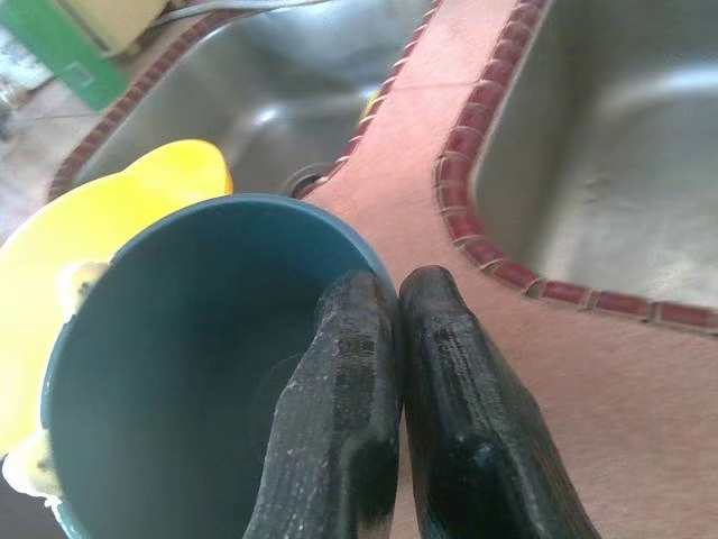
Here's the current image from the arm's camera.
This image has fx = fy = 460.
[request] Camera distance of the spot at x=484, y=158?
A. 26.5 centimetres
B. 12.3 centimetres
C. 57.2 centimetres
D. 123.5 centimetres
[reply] A
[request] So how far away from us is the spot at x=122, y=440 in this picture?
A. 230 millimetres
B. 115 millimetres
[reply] B
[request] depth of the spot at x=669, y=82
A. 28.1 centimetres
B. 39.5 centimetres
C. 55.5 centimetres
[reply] B
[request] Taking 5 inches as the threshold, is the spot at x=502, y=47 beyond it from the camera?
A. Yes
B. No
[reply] A
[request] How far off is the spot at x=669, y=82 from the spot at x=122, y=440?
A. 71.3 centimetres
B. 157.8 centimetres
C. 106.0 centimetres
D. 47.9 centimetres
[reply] D
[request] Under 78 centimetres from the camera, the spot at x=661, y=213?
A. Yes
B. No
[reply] A
